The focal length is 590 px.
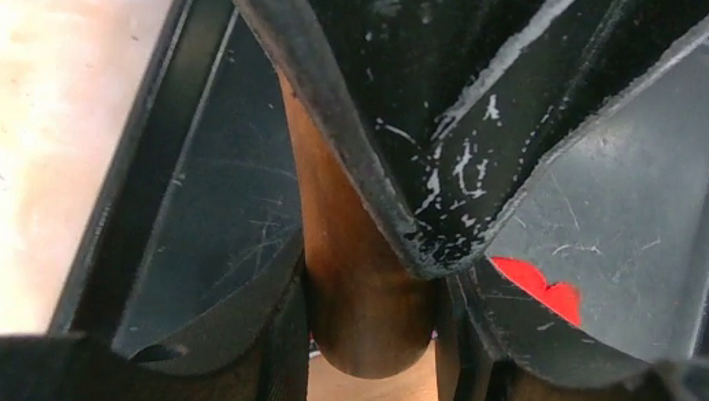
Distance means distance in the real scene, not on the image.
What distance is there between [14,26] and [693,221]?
0.27 m

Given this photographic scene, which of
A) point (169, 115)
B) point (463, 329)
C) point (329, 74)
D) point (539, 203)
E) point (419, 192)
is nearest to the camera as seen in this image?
point (329, 74)

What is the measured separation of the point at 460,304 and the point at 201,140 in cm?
13.8

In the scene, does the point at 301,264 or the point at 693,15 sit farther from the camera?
the point at 301,264

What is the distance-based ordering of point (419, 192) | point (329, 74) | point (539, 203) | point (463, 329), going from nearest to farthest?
1. point (329, 74)
2. point (419, 192)
3. point (463, 329)
4. point (539, 203)

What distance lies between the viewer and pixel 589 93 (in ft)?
0.25

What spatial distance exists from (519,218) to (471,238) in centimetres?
14.2

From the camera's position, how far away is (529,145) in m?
0.08

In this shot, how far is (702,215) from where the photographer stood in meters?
0.23

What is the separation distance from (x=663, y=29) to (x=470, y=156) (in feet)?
0.09

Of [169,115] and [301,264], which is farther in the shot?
[169,115]

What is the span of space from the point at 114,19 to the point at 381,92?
18.2 centimetres

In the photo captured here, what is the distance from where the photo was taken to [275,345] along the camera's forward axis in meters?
0.09

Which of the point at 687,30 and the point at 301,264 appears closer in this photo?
the point at 687,30

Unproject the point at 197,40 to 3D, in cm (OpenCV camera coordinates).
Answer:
(-5.4, -5.6, 20.4)

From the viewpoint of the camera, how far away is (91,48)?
21.2 cm

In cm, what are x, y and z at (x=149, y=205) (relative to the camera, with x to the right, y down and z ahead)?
(-7.0, 0.2, 20.7)

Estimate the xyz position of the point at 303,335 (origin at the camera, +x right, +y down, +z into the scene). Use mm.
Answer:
(-10, 27, 120)

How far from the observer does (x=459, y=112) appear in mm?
70

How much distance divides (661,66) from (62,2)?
0.683 feet

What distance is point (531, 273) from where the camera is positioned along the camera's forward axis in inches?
8.84

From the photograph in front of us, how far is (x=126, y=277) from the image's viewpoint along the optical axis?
0.21m

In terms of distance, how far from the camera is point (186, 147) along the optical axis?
21.4 cm
